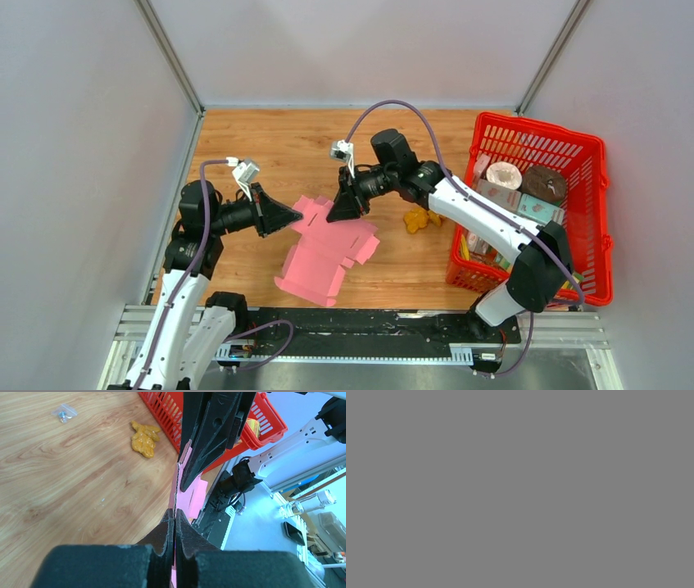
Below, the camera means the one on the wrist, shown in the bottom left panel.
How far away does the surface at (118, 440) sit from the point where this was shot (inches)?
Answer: 18.9 inches
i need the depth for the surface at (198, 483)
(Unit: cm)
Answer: 29.7 centimeters
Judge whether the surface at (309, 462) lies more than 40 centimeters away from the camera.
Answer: Yes
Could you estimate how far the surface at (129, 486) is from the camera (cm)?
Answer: 44.3 centimeters
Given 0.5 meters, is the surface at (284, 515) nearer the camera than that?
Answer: No
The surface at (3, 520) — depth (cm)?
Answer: 28.4 centimeters
